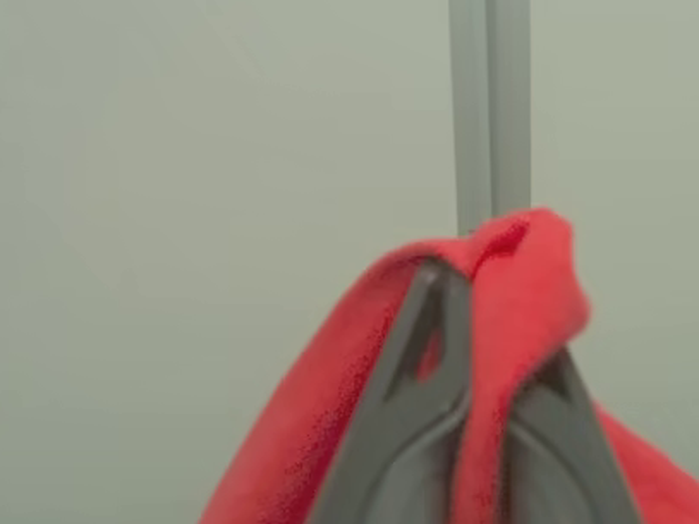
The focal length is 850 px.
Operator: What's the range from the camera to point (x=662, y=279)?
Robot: In camera coordinates, point (x=662, y=279) has a depth of 23 in.
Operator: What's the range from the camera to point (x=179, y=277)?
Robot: In camera coordinates, point (x=179, y=277) has a depth of 21 in.
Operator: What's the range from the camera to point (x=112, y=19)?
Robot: In camera coordinates, point (x=112, y=19) has a depth of 19 in.
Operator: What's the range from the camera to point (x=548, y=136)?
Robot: In camera coordinates, point (x=548, y=136) has a depth of 22 in.
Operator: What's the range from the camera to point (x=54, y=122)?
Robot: In camera coordinates, point (x=54, y=122) has a depth of 20 in.
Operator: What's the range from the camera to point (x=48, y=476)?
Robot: In camera coordinates, point (x=48, y=476) has a depth of 22 in.
